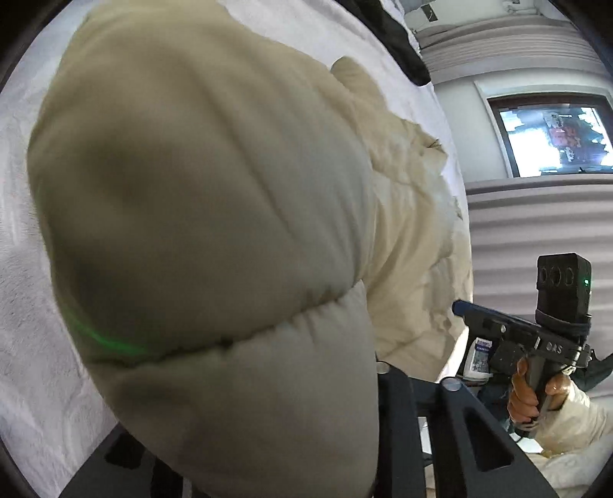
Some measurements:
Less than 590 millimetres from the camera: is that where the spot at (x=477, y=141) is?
no
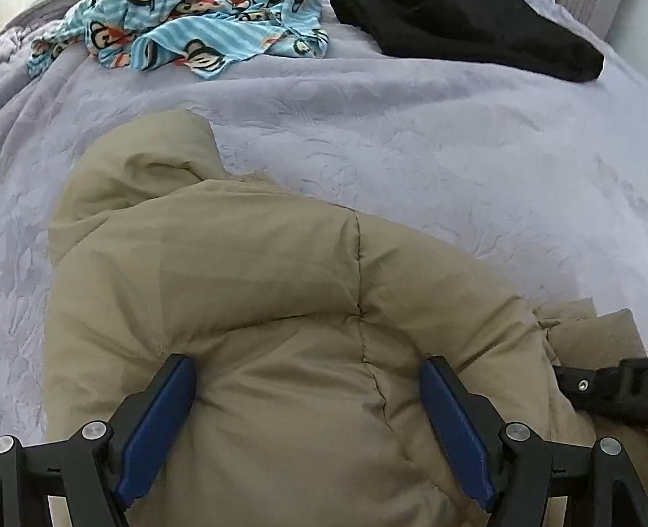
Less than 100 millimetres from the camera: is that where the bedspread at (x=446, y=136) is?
no
